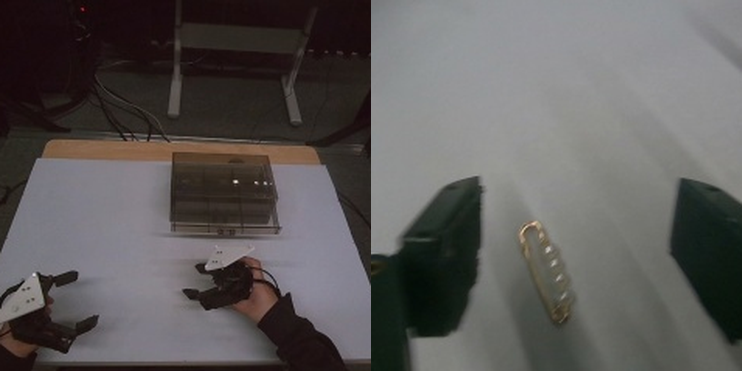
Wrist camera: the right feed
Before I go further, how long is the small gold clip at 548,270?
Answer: 3.9 cm
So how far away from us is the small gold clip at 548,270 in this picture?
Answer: 12.5 cm
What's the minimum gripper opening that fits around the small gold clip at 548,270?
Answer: 1.3 cm
